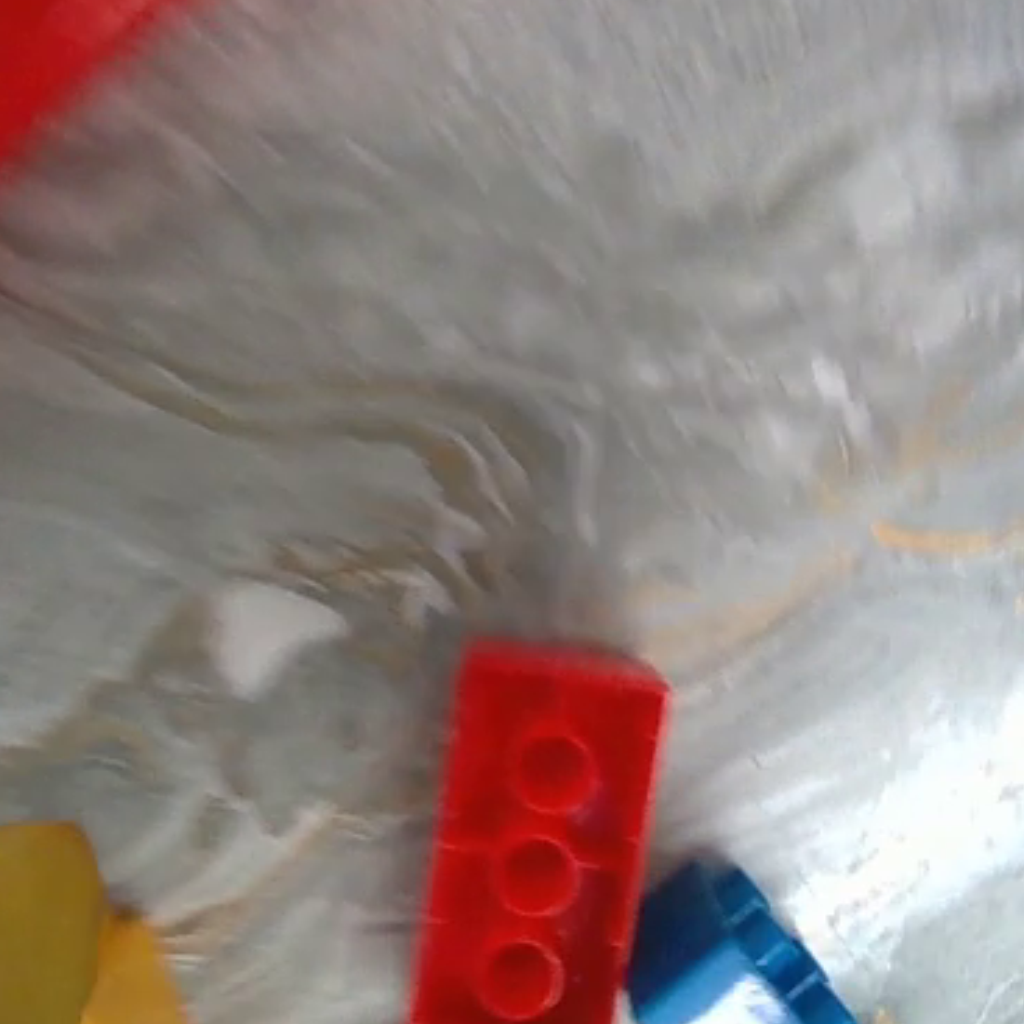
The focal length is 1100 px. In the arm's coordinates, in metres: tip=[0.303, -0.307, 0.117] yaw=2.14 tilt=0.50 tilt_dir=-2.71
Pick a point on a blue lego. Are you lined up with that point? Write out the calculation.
Blue lego: pixel (729, 997)
Where the gripper would land: (560, 725)
Offset right in the image ≈ 0.024 m
Offset up in the image ≈ -0.038 m
Image right, in the arm's axes = (cos(yaw), sin(yaw)) = (cos(2.14), sin(2.14)) = (-0.539, 0.842)
Image up, in the arm's axes = (-sin(yaw), cos(yaw)) = (-0.842, -0.539)
Move = offset right · image right + offset up · image up = 0.024 · (-0.539, 0.842) + (-0.038) · (-0.842, -0.539) = (0.019, 0.041) m
Goal = tip + move = (0.303, -0.307) + (0.019, 0.041) = (0.322, -0.266) m
Length of the move = √(0.019² + 0.041²) = 0.045 m
Lined up (within 0.02 m)? 0.045 ≥ 0.02, so no
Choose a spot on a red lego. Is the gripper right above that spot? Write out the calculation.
Red lego: pixel (531, 902)
Where the gripper would land: (560, 725)
Offset right in the image ≈ -0.005 m
Offset up in the image ≈ -0.026 m
Image right, in the arm's axes = (cos(yaw), sin(yaw)) = (cos(2.14), sin(2.14)) = (-0.539, 0.842)
Image up, in the arm's axes = (-sin(yaw), cos(yaw)) = (-0.842, -0.539)
Move = offset right · image right + offset up · image up = -0.005 · (-0.539, 0.842) + (-0.026) · (-0.842, -0.539) = (0.025, 0.010) m
Goal = tip + move = (0.303, -0.307) + (0.025, 0.010) = (0.328, -0.297) m
Length of the move = √(0.025² + 0.010²) = 0.027 m
Lined up (within 0.02 m)? 0.027 ≥ 0.02, so no
